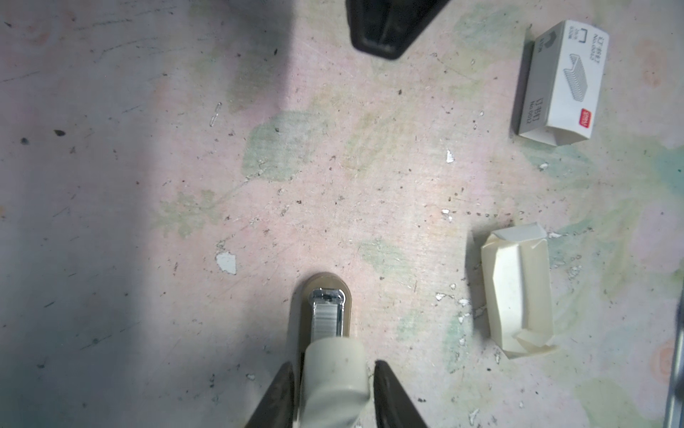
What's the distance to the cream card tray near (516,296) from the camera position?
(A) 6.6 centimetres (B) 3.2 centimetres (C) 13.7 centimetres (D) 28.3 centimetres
(C) 13.7 centimetres
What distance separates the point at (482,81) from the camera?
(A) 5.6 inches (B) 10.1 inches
(A) 5.6 inches
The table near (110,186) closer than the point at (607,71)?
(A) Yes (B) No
(A) Yes
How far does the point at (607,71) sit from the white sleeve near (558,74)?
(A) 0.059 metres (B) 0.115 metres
(A) 0.059 metres
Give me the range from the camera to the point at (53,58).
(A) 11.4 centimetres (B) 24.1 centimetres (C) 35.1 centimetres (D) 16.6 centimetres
(A) 11.4 centimetres
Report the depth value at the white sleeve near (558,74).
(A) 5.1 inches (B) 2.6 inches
(A) 5.1 inches
